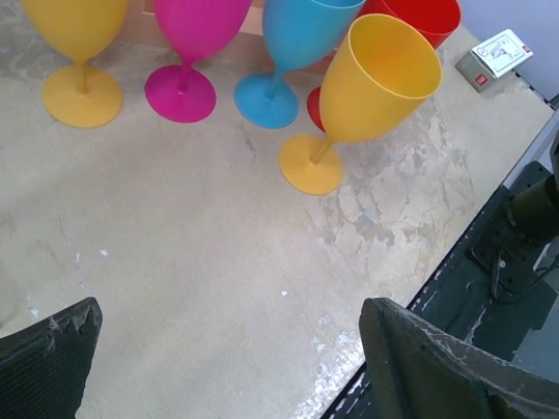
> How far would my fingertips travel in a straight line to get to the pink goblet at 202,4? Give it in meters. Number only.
0.262
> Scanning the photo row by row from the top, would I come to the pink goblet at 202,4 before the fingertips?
yes
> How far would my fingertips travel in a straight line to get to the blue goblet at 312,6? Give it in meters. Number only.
0.281
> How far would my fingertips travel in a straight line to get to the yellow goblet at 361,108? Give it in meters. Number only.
0.248
